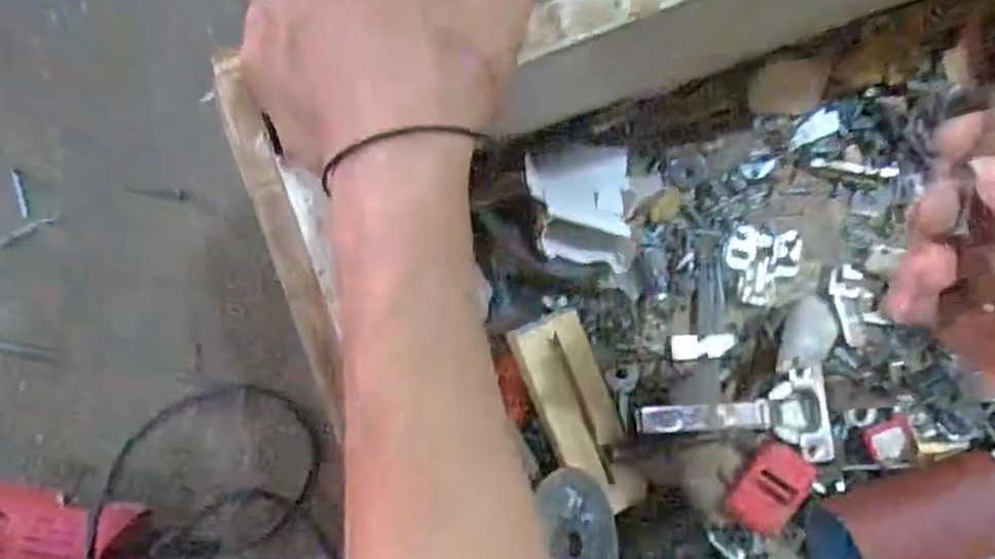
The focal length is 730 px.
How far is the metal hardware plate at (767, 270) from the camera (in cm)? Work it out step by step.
Edge pixels: (762, 228), (762, 307)
Real span ≈ 5.2 cm
Apparent span = 307 - 228 = 79 px
Distance from the camera = focal length * real span / apparent span = 730 * 5.2 / 79 = 48.1 cm
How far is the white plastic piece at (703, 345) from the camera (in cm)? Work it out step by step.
Edge pixels: (670, 346), (736, 343)
Real span ≈ 4.4 cm
Apparent span = sqrt((736 - 670)^2 + (346 - 343)^2) = 66 px
Distance from the camera = focal length * real span / apparent span = 730 * 4.4 / 66 = 48.7 cm
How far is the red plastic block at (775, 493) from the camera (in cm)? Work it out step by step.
Edge pixels: (797, 451), (746, 527)
Real span ≈ 5.5 cm
Apparent span = sqrt((797 - 746)^2 + (527 - 451)^2) = 92 px
Distance from the camera = focal length * real span / apparent span = 730 * 5.5 / 92 = 43.6 cm
